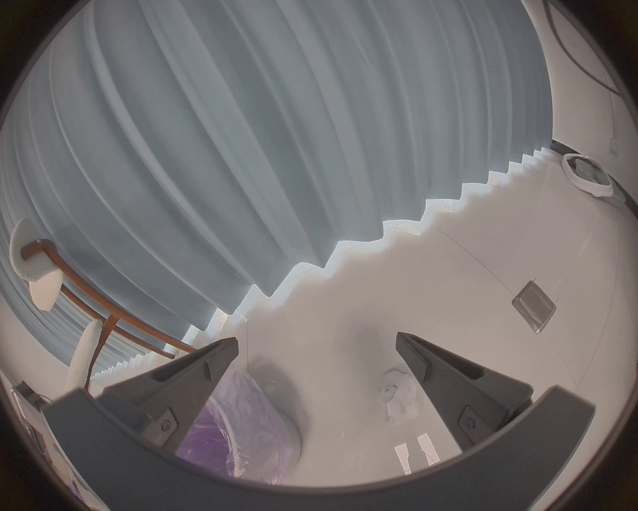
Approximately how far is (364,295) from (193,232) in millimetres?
576

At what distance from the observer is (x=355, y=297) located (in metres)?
0.517

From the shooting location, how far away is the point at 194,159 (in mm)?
330

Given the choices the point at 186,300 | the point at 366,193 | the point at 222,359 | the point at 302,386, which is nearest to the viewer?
the point at 222,359

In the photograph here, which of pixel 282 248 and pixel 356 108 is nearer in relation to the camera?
pixel 356 108

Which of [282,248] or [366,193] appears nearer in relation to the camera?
[366,193]

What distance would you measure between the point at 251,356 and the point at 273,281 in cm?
27.1

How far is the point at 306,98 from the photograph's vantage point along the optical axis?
31.7 centimetres

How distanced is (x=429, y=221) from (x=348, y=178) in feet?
1.243

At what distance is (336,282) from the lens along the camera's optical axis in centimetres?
58.4

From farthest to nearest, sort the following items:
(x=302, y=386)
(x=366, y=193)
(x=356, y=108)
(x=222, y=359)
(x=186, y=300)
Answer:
(x=186, y=300), (x=366, y=193), (x=302, y=386), (x=356, y=108), (x=222, y=359)

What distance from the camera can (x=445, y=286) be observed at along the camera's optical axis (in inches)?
16.32

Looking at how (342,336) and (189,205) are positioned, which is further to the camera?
(342,336)

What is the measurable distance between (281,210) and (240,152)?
0.186 meters

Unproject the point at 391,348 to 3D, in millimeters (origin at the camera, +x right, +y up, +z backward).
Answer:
(181, -229, -378)

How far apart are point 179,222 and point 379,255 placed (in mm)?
666

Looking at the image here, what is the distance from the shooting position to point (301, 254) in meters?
0.615

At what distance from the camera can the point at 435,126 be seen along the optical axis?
40.4 cm

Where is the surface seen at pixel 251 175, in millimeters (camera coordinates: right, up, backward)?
(-176, 213, -411)

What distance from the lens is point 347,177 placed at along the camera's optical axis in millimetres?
456

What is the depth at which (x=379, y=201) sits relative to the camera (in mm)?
537

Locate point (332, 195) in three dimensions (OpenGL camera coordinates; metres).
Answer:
(0.043, 0.189, -0.524)

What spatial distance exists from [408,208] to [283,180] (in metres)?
0.439
